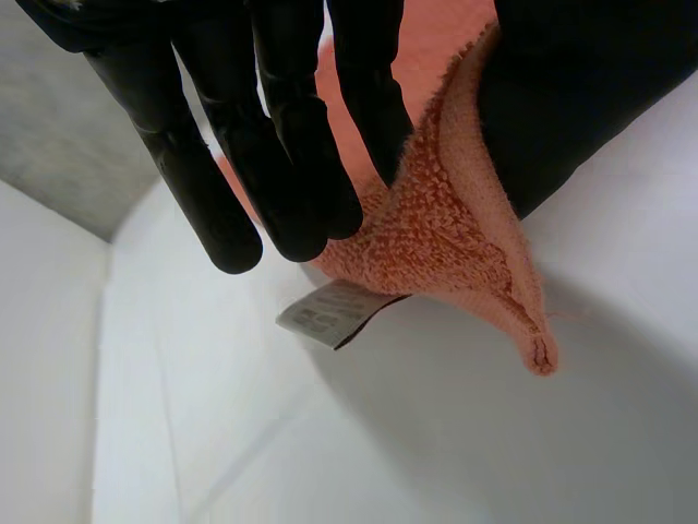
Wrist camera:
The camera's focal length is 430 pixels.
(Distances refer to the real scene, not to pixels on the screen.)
What's the distance between the spot at (105,212) and the spot at (363,381)?

Roughly 23.3 in in a straight line.

What's the distance between the spot at (110,111) and the spot at (470,480)?

Roughly 25.0 in in a straight line.

What's the distance between the spot at (88,316) and the spot at (141,324)?

Roughly 4.7 in in a straight line.

Which of these is closer to the viewer: the spot at (406,492) or the spot at (88,316)?

Going with the spot at (406,492).

Estimate depth: the spot at (470,480).

It's about 5.2 in away.

Who is nearer to the camera, the spot at (105,212) or the spot at (363,381)?

That would be the spot at (363,381).

Distance from camera: which is greater, the spot at (141,324) or the spot at (110,111)?

The spot at (110,111) is further.

